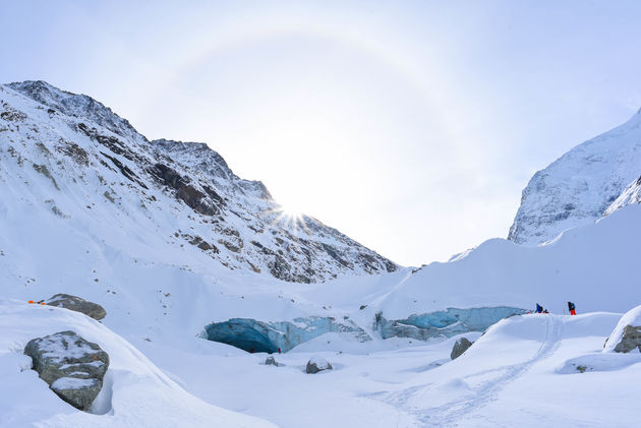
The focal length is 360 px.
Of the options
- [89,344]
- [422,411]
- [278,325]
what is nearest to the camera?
[89,344]

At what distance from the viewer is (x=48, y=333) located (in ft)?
22.0

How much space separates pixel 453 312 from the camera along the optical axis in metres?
29.1

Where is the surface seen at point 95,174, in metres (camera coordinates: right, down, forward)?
(-24.44, -4.30, 38.91)

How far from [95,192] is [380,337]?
30.7 m

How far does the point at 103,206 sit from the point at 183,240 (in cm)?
862

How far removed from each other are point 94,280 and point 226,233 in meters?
28.4

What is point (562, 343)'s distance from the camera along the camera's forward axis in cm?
1374

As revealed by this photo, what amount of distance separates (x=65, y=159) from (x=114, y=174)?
8958mm

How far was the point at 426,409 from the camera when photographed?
9.35 metres

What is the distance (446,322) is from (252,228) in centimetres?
4378

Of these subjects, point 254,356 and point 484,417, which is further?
point 254,356

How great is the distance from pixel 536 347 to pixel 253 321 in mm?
19023

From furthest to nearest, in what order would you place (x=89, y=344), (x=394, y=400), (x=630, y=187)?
1. (x=630, y=187)
2. (x=394, y=400)
3. (x=89, y=344)

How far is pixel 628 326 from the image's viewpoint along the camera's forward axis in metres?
9.88

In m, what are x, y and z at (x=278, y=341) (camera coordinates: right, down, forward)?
(-3.25, 9.80, 27.66)

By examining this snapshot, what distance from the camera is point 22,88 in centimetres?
7375

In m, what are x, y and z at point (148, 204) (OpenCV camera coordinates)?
(-20.25, -1.08, 42.12)

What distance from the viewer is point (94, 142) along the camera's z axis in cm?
5031

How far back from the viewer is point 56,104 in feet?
238

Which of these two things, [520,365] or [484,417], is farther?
[520,365]

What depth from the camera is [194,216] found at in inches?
2007

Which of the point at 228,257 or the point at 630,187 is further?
the point at 630,187
